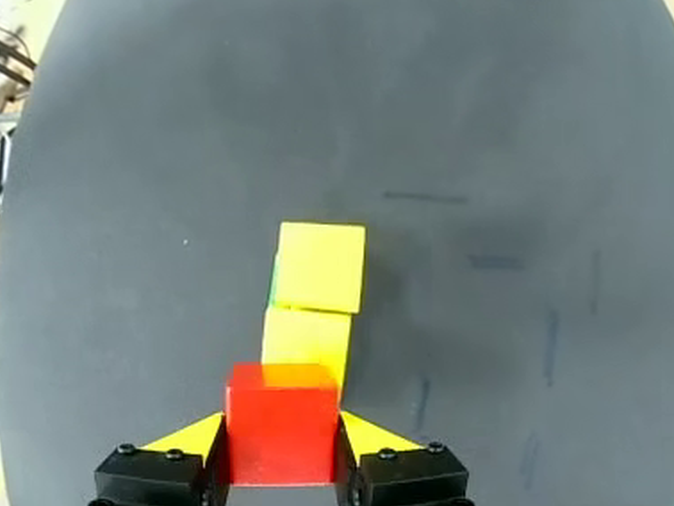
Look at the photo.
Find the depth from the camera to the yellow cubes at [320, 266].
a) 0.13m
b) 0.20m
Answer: a
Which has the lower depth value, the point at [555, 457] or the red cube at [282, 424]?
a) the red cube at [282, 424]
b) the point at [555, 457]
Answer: a
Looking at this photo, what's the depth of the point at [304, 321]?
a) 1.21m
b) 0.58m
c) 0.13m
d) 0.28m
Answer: c
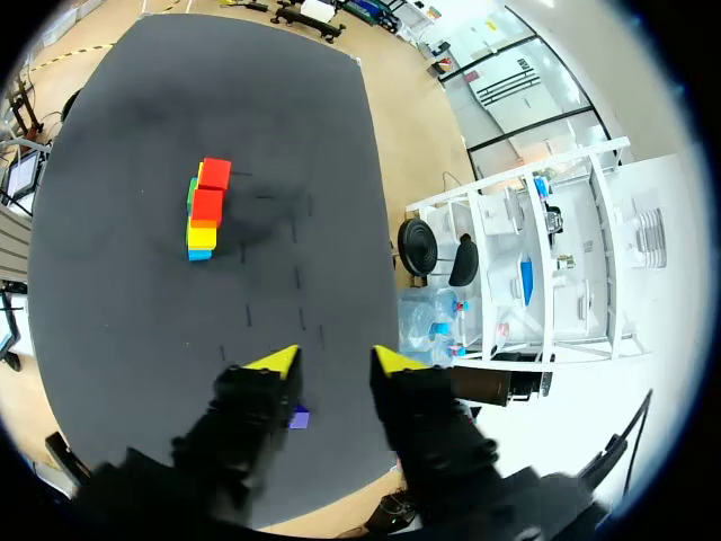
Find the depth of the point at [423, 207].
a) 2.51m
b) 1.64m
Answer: b
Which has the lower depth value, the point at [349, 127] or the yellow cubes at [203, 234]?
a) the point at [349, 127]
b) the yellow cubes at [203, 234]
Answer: b
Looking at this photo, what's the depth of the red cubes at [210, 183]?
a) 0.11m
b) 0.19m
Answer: b
